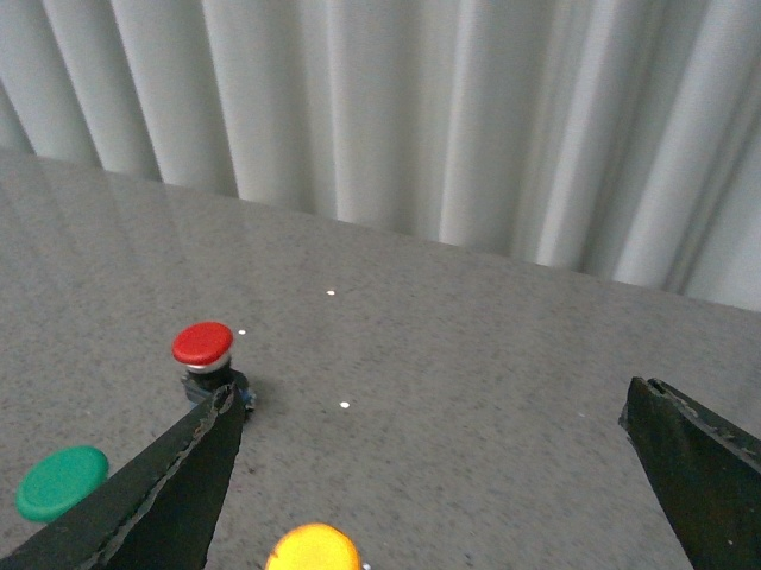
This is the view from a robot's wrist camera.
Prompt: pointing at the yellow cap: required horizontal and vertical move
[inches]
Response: Left 1.5 inches, down 5.0 inches

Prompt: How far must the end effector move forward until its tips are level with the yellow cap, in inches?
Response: 1.7 inches

